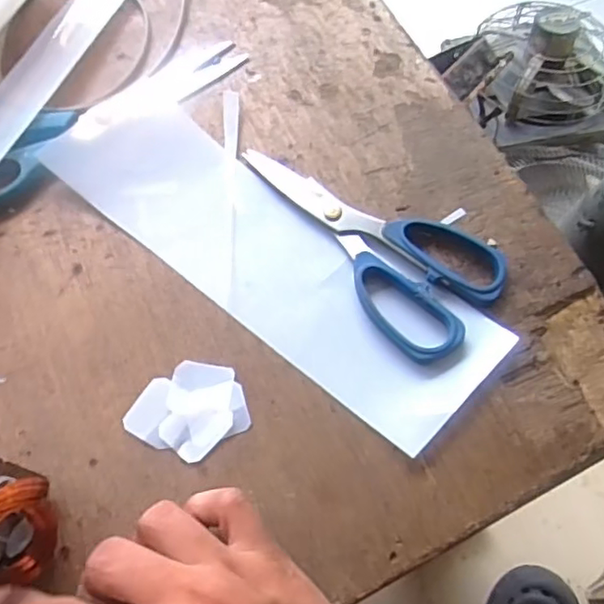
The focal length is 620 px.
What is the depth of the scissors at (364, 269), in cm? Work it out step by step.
Edges: (241, 158), (506, 284)
Real span across the line of sight ≈ 18.0 cm
Span in the image = sqrt((506 - 241)^2 + (284 - 158)^2) = 293 px
Distance = focal length * real span / span in the image = 620 * 18.0 / 293 = 38.1 cm
